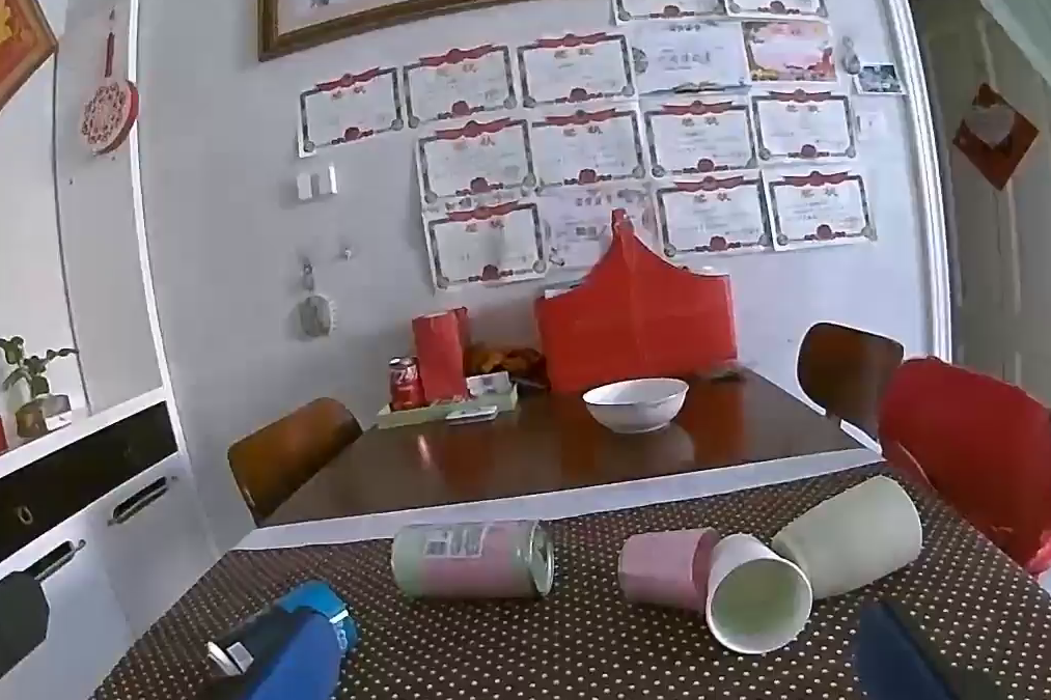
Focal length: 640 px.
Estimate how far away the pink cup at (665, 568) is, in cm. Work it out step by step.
Real size ≈ 5.9 cm
Opposite edges: (659, 604), (672, 531)
Size in the image = √((672 − 659)² + (604 − 531)²) = 74 px
Distance from the camera = focal length × real size ÷ size in the image = 640 × 5.9 ÷ 74 = 51.0 cm
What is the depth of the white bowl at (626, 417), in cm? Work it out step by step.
Real size ≈ 15.0 cm
Opposite edges: (589, 409), (683, 403)
Size in the image = √((683 − 589)² + (409 − 403)²) = 94 px
Distance from the camera = focal length × real size ÷ size in the image = 640 × 15.0 ÷ 94 = 102.1 cm
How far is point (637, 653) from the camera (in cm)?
45.7
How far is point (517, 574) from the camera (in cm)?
53.1
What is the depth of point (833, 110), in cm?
143.5
